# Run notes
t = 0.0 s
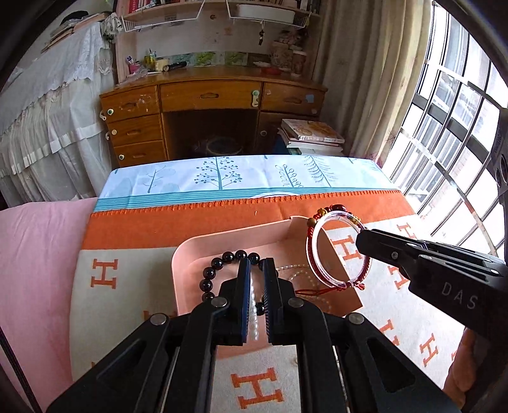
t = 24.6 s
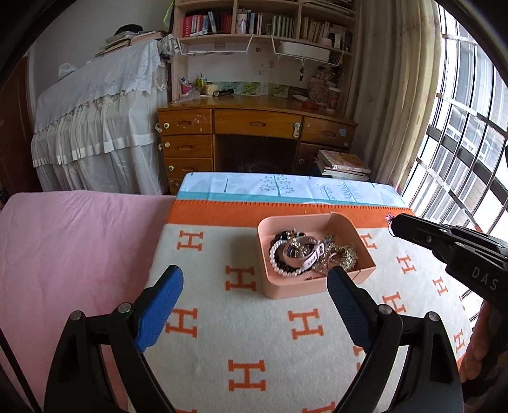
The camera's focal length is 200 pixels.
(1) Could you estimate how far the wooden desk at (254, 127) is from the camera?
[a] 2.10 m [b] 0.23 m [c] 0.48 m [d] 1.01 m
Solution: [d] 1.01 m
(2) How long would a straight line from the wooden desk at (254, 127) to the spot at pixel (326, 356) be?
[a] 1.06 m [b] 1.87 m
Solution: [a] 1.06 m
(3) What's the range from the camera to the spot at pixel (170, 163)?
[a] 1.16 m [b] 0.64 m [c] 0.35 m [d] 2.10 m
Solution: [a] 1.16 m
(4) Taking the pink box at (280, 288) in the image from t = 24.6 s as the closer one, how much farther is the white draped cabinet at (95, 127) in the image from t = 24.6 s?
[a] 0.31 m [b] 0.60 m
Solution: [b] 0.60 m
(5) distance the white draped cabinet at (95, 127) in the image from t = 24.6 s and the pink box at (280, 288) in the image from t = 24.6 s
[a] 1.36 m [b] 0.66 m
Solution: [a] 1.36 m
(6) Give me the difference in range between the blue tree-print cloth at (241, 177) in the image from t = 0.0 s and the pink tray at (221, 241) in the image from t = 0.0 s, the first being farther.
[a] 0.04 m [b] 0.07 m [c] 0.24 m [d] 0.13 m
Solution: [d] 0.13 m
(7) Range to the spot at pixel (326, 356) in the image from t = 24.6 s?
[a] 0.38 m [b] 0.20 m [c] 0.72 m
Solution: [b] 0.20 m
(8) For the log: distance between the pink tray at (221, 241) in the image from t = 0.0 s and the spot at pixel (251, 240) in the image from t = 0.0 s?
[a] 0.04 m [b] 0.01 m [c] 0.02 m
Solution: [a] 0.04 m
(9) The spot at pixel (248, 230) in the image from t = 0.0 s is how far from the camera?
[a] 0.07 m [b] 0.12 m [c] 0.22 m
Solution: [c] 0.22 m
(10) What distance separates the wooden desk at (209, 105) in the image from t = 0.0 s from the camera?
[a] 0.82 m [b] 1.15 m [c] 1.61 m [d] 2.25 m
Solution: [a] 0.82 m
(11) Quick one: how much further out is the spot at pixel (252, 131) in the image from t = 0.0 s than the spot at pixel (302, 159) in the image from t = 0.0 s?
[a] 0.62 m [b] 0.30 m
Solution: [a] 0.62 m
